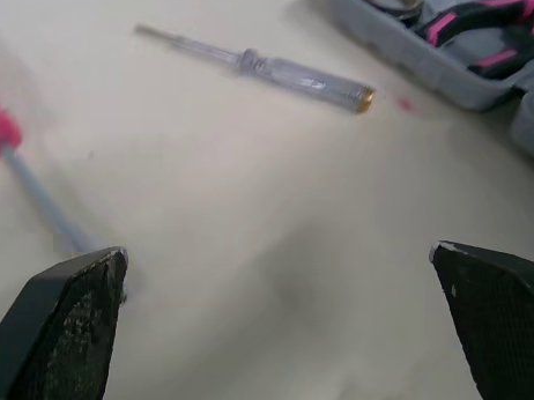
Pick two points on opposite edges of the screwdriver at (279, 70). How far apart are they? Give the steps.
True size ≈ 12.4 cm
Edge pixels: (139, 24), (370, 101)
Size in the image = √((370 - 139)² + (101 - 24)²) = 243 px
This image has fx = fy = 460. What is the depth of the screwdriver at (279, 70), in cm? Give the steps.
Depth = focal length · true size / size in the image = 460 · 12.4 / 243 = 23.5 cm
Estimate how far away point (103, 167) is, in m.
0.179
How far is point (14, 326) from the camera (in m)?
0.064
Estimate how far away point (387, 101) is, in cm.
22.1
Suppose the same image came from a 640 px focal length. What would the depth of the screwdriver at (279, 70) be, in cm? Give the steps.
Depth = focal length · true size / size in the image = 640 · 12.4 / 243 = 32.7 cm
